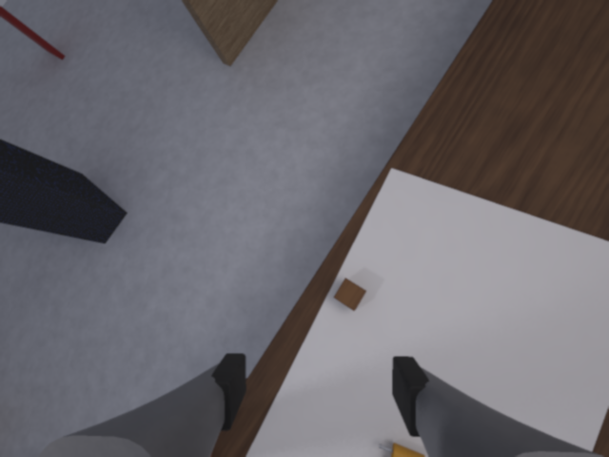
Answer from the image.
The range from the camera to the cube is 37.2cm.
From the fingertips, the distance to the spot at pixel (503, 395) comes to 34.3cm.
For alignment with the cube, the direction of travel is right.
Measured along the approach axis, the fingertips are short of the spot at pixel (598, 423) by 18.3cm.
